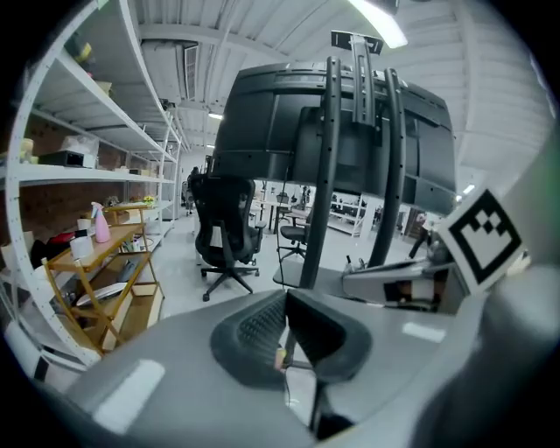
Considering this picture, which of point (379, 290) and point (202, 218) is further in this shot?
point (202, 218)

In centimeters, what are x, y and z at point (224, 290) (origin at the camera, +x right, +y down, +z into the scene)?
(-56.3, 64.4, 113.7)

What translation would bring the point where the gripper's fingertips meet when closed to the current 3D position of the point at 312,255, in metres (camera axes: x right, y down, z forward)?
(0.081, 0.038, 0.272)

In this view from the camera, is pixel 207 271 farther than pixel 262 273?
No

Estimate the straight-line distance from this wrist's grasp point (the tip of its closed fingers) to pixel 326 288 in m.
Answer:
0.45

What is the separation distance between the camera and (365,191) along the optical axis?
39.0cm

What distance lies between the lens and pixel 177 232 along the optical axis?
227.4 cm

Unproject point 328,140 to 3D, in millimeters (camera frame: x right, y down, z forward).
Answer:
(125, -229, 314)

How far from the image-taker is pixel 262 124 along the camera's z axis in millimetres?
465

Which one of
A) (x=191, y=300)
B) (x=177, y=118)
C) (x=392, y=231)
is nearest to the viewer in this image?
(x=392, y=231)

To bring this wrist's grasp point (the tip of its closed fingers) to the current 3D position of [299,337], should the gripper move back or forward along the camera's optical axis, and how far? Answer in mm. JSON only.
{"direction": "back", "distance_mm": 21}

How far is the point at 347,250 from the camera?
8.551ft

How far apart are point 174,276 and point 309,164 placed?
1647 millimetres

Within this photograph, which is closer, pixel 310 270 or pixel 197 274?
pixel 310 270

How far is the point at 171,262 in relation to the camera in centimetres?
135.2

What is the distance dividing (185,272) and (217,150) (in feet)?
4.59

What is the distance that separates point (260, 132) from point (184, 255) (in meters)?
1.87

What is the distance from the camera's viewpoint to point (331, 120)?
0.30 meters

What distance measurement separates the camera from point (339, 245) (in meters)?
2.88

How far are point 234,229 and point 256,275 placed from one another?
0.76 meters

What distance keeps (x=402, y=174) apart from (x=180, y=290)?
167.2 centimetres

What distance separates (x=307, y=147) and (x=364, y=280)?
431 millimetres

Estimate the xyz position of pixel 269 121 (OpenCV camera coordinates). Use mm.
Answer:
(-52, -421, 456)

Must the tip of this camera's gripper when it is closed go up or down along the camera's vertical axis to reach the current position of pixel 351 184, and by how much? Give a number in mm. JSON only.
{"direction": "up", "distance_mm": 187}

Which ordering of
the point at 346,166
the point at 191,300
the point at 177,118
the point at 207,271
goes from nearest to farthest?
the point at 346,166 < the point at 191,300 < the point at 207,271 < the point at 177,118

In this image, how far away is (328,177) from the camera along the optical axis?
0.33m

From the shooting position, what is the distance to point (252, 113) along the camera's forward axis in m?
0.47
